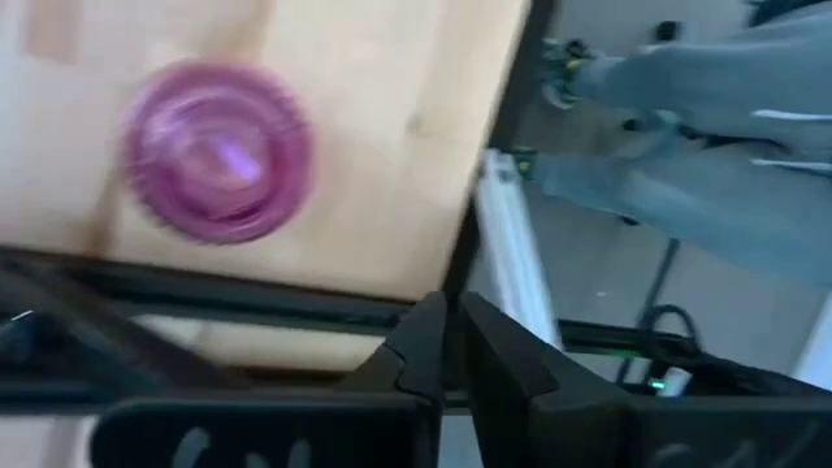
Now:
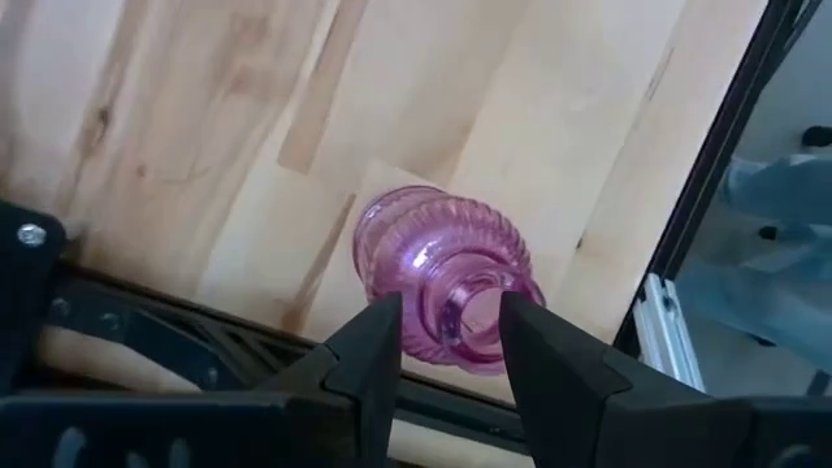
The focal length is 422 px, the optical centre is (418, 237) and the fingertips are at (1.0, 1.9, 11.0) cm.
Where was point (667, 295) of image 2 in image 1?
[504, 168]
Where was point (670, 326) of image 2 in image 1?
[505, 197]
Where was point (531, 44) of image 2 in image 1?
out of view
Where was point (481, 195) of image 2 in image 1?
[297, 76]
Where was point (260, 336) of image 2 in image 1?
[59, 263]
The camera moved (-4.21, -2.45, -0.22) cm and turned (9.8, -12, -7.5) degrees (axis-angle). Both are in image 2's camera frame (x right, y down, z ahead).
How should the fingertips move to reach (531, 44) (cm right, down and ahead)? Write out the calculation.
In image 1: out of view, so can't triangulate
Estimated depth ~ 22.9 cm
Right of the camera = (x - centre x) * depth / focal length = (531 - 418) * 22.9 / 422 = 6.1 cm
Down from the camera = (y - centre y) * depth / focal length = (44 - 237) * 22.9 / 422 = -10.5 cm
From the fingertips = (right, down, depth) - fingertips = (6.1, -10.5, 22.9) - (1.0, 1.9, 11.0) = (5.1, -12.4, 11.9) cm
Between the fingers? no
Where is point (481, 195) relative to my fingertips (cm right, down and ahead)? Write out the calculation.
In image 1: (297, 76)
Lens distortion: small
Without the rotation = (297, 76) rotated by (-9.8, 12, 7.5) degrees = (408, 150)
Disparity in x = 408 - 481 = -73 px
Pixels from centre = 408 - 418 = -10 px
Depth = (focal length * move right - pixels from centre * move ahead) / disparity = (422 * (-4.21) - (-10) * (-0.22)) / (-73) = (-1776.62 - 2.2) / (-73) = -1778.82 / (-73) = 24.4 cm
Right of the camera = (x - centre x) * depth / focal length = (481 - 418) * 24.4 / 422 = 3.6 cm
Down from the camera = (y - centre y) * depth / focal length = (195 - 237) * 24.4 / 422 = -2.4 cm
From the fingertips = (right, down, depth) - fingertips = (3.6, -2.4, 24.4) - (1.0, 1.9, 11.0) = (2.6, -4.3, 13.4) cm
Between the fingers? no
